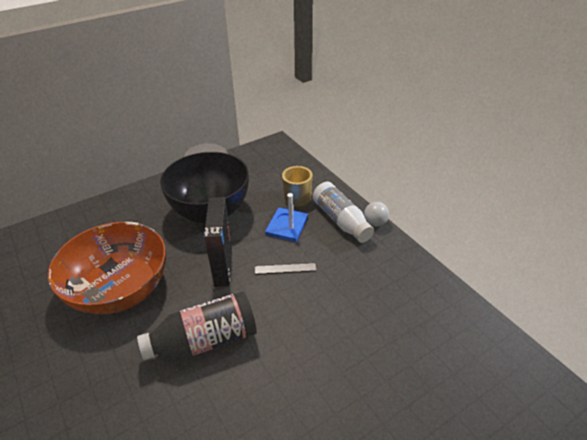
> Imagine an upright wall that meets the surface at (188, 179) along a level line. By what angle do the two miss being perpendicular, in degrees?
approximately 63 degrees
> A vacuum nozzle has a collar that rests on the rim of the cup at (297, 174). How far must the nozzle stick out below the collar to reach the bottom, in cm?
approximately 4.6 cm
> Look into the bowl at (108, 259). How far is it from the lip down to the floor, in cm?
approximately 5.0 cm
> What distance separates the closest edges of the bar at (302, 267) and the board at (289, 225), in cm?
approximately 5.1 cm
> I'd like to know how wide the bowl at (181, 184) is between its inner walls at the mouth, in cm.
approximately 13.7 cm
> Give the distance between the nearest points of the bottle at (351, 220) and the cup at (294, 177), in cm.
approximately 0.9 cm
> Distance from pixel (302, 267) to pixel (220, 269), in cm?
approximately 12.4 cm
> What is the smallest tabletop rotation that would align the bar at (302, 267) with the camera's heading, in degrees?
approximately 88 degrees
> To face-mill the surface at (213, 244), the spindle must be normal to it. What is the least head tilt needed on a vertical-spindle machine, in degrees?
approximately 90 degrees
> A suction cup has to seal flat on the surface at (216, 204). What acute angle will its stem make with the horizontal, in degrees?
approximately 90 degrees
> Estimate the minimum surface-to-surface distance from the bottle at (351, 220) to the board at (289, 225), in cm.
approximately 2.4 cm
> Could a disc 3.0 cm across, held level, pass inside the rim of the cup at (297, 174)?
yes
